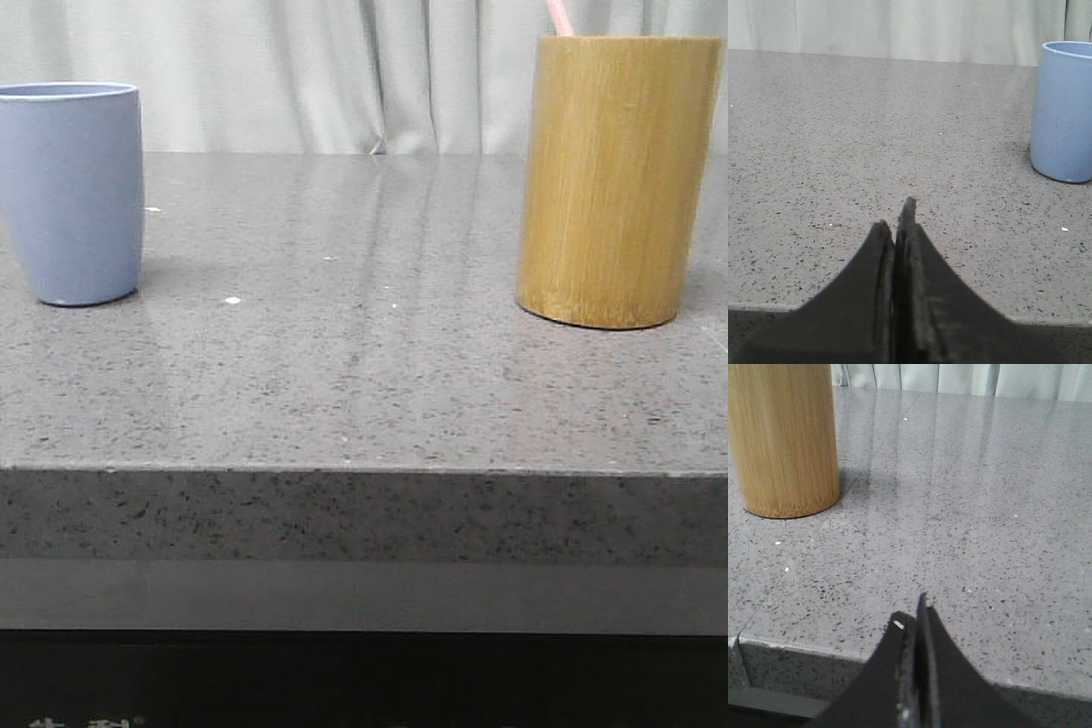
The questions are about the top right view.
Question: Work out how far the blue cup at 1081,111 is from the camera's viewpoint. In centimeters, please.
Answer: ~28.4 centimeters

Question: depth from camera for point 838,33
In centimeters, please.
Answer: ~72.1 centimeters

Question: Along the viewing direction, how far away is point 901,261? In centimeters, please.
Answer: ~10.2 centimeters

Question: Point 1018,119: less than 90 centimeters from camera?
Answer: yes

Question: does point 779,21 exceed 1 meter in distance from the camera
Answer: no

